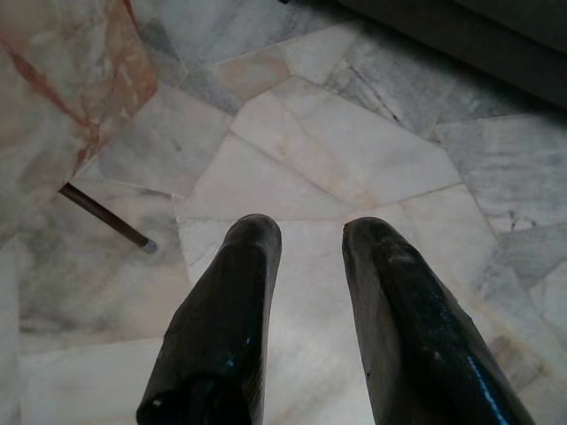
depth to pixel (327, 373): 25.7 inches
lens-to-pixel (526, 88) distance: 32.3 inches
range pixel (327, 373) to pixel (526, 88): 30.5 inches
estimated depth of pixel (104, 48): 17.6 inches
pixel (273, 170) camera range: 31.8 inches
sensor-to-pixel (33, 399) distance: 24.5 inches
